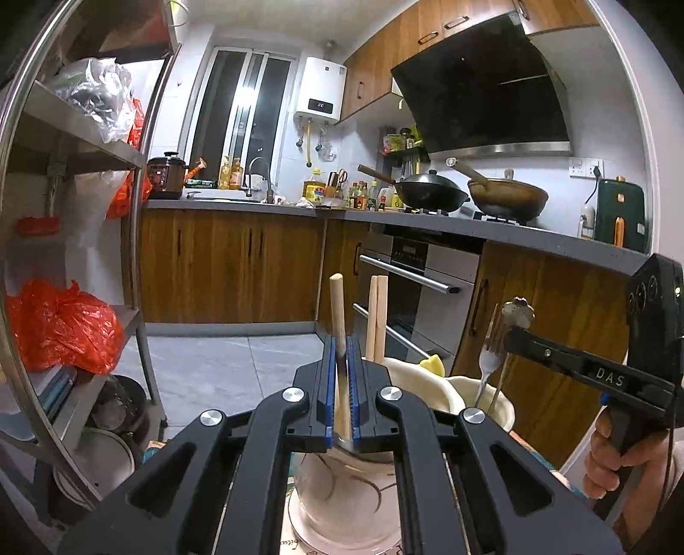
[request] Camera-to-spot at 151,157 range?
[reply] Roughly 1.32 metres
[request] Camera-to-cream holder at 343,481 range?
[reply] Roughly 0.09 metres
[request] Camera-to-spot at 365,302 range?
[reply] Roughly 1.12 metres
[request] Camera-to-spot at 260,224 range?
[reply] Roughly 1.38 metres
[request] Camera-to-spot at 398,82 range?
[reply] Roughly 1.16 metres
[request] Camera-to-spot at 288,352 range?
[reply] Roughly 1.42 metres
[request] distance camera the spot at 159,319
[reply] Roughly 1.25 metres
